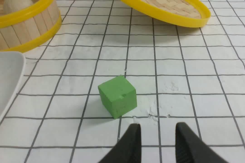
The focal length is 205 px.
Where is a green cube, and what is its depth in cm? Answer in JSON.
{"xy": [118, 96], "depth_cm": 24.1}
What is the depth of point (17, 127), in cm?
25.0
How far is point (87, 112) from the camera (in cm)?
26.8
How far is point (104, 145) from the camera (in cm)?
23.4
